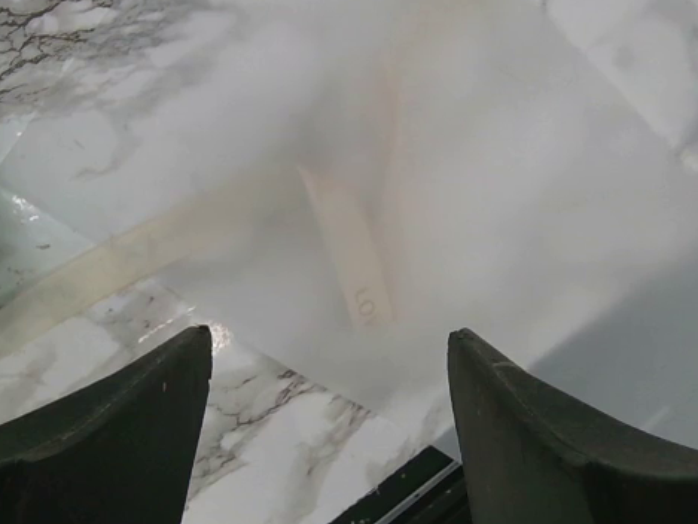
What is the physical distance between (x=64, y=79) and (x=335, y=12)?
14.1cm

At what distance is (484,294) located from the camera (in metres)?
0.369

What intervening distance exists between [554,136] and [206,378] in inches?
11.47

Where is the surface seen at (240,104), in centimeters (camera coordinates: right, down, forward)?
(-5.7, -8.2, 30.6)

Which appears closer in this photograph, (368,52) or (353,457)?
(368,52)

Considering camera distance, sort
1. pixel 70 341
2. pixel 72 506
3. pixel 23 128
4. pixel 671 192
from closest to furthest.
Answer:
pixel 72 506 → pixel 23 128 → pixel 70 341 → pixel 671 192

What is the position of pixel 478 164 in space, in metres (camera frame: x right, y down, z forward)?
(0.078, -0.058, 0.350)

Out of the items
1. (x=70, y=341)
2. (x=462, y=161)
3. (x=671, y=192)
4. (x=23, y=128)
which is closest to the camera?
(x=23, y=128)

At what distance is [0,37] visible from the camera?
0.271 meters

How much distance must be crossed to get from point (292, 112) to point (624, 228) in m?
0.235

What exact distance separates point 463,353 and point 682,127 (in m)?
0.344

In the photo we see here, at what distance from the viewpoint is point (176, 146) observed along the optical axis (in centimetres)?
30.2

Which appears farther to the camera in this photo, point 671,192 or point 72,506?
point 671,192

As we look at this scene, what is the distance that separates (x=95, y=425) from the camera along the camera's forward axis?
86 millimetres

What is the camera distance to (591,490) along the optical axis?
61 mm

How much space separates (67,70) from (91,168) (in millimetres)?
48

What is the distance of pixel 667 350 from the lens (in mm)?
419

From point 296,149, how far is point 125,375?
0.741 ft

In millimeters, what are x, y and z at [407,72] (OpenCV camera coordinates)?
(33, -106, 328)

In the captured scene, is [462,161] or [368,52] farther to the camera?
[462,161]

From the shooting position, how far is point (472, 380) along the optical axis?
120mm

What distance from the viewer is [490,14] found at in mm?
335

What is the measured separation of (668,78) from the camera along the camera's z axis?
377mm
